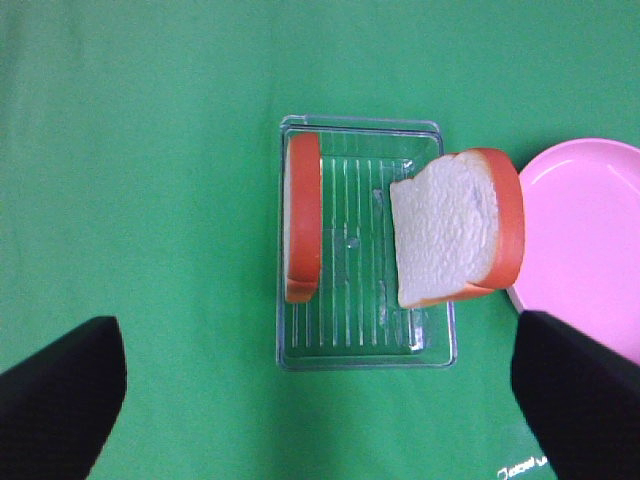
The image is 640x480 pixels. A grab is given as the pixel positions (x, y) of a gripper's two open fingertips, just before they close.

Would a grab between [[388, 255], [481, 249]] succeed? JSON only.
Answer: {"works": false, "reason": "finger_hits_object"}

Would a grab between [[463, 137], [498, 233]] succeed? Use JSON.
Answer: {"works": false, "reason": "finger_hits_object"}

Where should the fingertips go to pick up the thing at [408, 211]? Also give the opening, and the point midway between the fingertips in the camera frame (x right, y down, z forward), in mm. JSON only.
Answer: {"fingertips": [[435, 155], [514, 161]], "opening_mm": 57, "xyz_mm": [109, -41, 345]}

